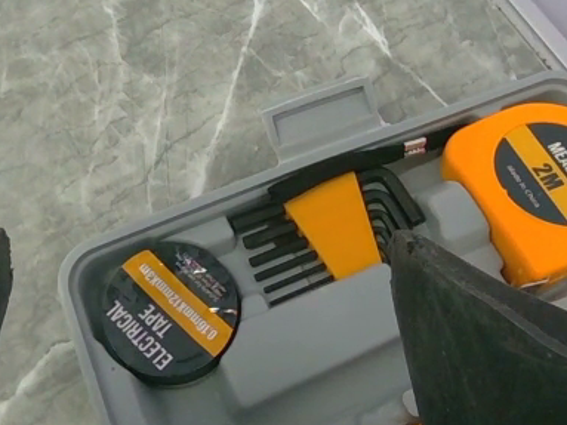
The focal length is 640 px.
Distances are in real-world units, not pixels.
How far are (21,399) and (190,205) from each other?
8.1 cm

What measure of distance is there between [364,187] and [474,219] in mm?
37

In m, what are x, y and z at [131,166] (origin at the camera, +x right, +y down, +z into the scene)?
(-0.058, -0.018, 0.240)

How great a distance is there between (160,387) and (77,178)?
87 mm

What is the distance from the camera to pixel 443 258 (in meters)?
0.125

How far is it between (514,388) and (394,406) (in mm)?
113

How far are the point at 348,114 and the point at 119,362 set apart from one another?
4.37 inches

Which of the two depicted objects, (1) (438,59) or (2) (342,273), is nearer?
(2) (342,273)

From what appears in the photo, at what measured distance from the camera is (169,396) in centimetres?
19.6

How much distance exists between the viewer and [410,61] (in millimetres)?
273

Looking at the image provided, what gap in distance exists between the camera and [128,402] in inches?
7.25

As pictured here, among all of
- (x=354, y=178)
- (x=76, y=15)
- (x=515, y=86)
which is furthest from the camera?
(x=76, y=15)

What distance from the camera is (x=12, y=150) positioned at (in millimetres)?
239

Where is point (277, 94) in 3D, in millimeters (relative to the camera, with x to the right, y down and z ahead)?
(-3, -48, 260)

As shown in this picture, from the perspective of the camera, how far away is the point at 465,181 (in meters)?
0.223

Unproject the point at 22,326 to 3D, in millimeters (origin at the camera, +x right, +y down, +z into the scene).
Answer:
(-87, 38, 210)

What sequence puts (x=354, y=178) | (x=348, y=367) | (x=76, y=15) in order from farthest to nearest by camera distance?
(x=76, y=15), (x=354, y=178), (x=348, y=367)

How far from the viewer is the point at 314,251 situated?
0.704ft

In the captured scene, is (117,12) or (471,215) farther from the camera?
(117,12)

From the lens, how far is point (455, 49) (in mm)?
278

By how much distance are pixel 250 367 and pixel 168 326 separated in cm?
2.8

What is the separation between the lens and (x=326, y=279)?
0.212m

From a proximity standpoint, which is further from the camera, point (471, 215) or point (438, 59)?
point (438, 59)
